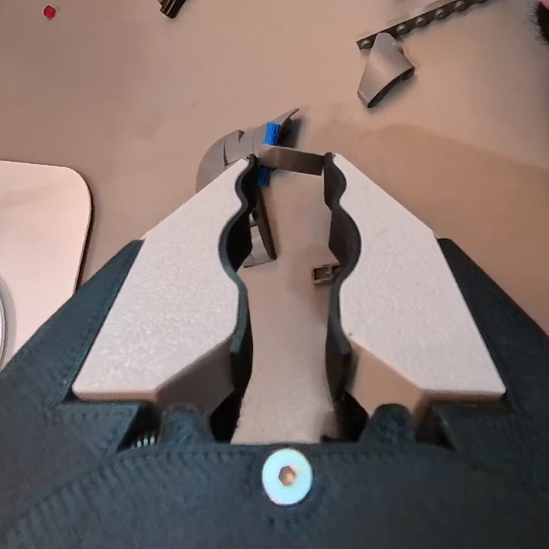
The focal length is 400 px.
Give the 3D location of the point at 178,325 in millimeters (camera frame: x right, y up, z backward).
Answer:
(-17, -8, -77)

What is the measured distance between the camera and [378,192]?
106 millimetres

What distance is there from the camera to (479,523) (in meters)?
0.050

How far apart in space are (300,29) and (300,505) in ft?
0.634

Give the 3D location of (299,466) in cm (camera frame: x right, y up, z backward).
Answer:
(0.3, -2.3, -5.6)

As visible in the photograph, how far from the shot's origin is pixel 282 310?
18.5 cm

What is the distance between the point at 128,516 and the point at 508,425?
0.052 metres

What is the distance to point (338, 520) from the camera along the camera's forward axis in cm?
5.1

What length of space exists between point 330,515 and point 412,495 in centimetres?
1.0

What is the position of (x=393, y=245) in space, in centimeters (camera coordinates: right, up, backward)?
(2.8, 0.8, -9.1)

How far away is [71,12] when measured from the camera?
9.59 inches

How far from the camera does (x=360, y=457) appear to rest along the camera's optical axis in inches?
2.20

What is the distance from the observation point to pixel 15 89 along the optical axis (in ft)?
0.869

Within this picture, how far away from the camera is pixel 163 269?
88mm

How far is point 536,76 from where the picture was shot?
0.137 m
